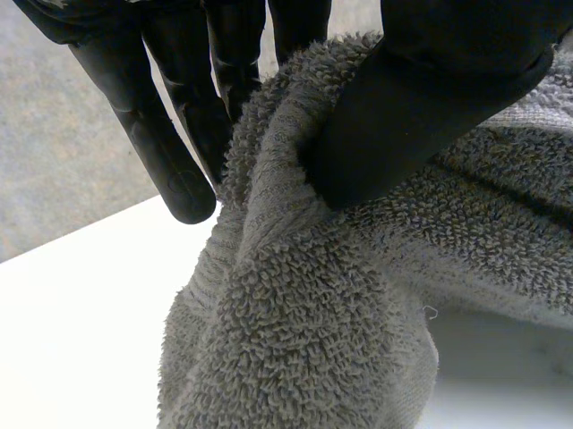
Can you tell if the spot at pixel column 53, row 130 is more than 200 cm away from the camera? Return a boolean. false
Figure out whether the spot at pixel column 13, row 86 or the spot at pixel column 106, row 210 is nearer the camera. spot at pixel column 13, row 86
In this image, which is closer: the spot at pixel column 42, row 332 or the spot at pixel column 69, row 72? spot at pixel column 42, row 332
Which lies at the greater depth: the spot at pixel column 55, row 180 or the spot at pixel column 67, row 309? spot at pixel column 55, row 180
